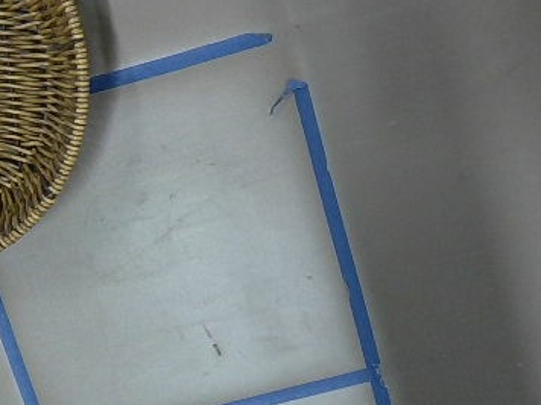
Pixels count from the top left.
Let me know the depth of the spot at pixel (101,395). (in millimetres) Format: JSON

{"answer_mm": 488}

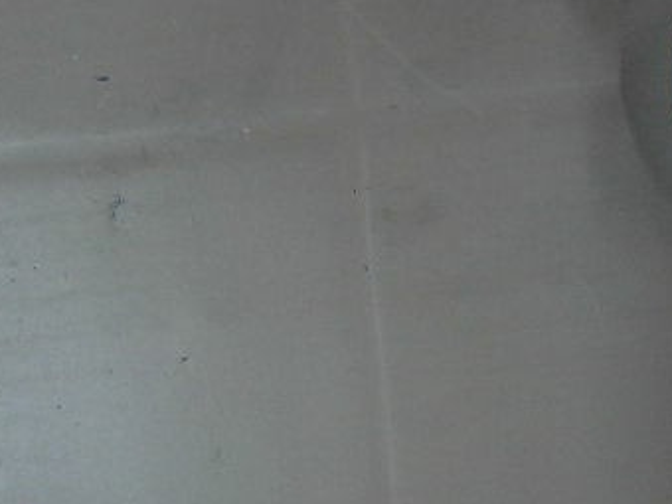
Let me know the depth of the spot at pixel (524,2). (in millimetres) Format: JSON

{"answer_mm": 440}

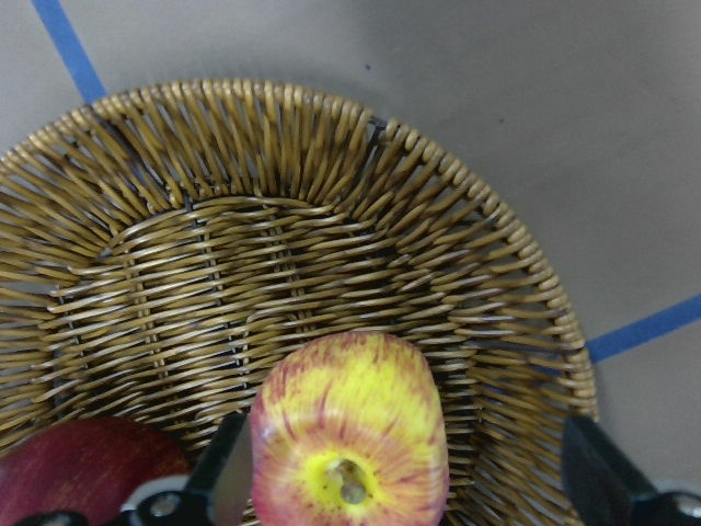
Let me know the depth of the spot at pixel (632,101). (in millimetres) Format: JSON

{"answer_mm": 191}

